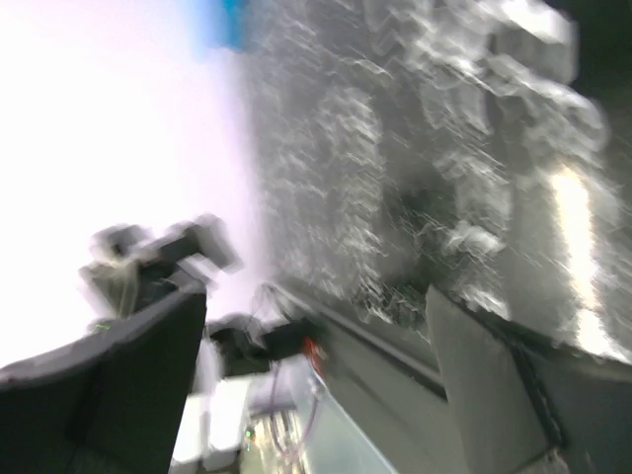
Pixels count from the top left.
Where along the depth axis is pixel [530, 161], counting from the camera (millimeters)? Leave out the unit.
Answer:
170
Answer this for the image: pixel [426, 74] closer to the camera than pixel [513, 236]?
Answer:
No.
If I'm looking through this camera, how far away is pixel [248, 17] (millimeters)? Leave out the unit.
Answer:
613
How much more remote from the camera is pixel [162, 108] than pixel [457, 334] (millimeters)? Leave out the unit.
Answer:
692
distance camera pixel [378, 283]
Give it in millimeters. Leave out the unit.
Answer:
345
